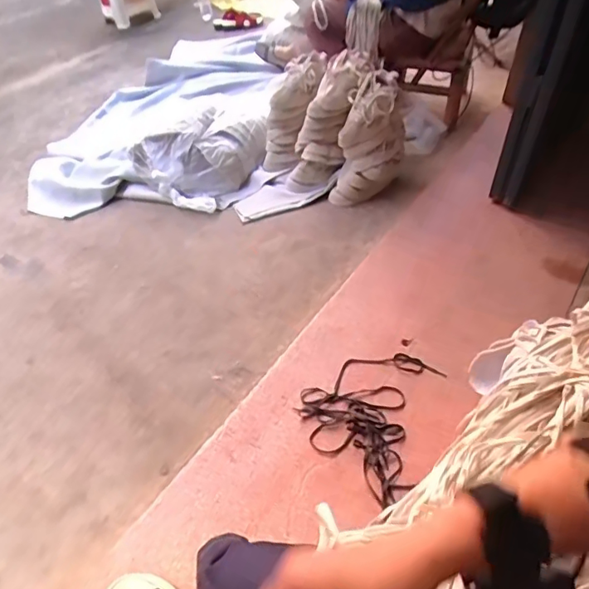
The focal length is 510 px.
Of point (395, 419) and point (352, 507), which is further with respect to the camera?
point (395, 419)

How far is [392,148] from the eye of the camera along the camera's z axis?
1613 millimetres

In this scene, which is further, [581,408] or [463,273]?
[463,273]

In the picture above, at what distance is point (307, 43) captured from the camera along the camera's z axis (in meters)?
2.11

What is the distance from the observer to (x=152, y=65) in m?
2.44

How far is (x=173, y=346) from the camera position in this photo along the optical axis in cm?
124.4

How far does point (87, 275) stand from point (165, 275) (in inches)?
8.94

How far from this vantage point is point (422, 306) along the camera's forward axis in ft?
4.20

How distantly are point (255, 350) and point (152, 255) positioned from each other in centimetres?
54.5

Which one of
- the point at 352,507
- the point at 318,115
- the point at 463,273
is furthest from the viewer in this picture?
the point at 318,115

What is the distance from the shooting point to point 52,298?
1.40 m

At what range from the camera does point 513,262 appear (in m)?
1.31

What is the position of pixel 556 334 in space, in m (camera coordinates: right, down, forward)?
(0.418, 0.064, 0.821)

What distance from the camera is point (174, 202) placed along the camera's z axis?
1.68 metres

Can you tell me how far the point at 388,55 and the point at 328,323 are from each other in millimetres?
1405

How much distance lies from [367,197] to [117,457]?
109.1 cm

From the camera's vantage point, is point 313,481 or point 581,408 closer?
point 581,408

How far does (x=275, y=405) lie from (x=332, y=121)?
1.01m

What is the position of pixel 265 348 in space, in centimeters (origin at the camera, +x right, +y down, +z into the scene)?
(-6.9, 12.8, 121.0)

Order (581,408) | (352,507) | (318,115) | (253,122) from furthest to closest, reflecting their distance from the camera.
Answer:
(253,122) → (318,115) → (352,507) → (581,408)

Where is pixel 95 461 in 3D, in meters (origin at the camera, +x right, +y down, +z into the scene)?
(-0.390, 0.328, 1.009)

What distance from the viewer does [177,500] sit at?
940mm

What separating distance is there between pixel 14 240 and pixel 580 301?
1626 mm
